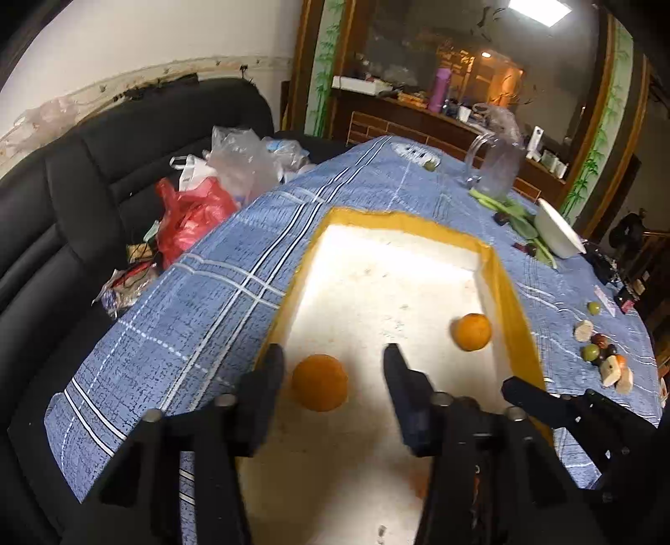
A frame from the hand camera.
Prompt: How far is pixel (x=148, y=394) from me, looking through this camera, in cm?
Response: 11.9 centimeters from the camera.

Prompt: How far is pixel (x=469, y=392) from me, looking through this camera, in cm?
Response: 17.0 centimeters from the camera.

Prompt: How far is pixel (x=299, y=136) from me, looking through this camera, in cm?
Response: 110.0 centimeters from the camera.

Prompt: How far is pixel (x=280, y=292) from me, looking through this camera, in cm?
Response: 20.0 centimeters from the camera.

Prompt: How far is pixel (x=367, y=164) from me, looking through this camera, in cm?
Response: 41.8 centimeters from the camera.

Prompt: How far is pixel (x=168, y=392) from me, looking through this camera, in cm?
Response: 12.4 centimeters from the camera.

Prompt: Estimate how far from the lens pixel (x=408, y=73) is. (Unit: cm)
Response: 94.6 centimeters.

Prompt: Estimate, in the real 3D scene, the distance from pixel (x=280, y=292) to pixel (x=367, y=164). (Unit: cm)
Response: roughly 32.4 centimeters

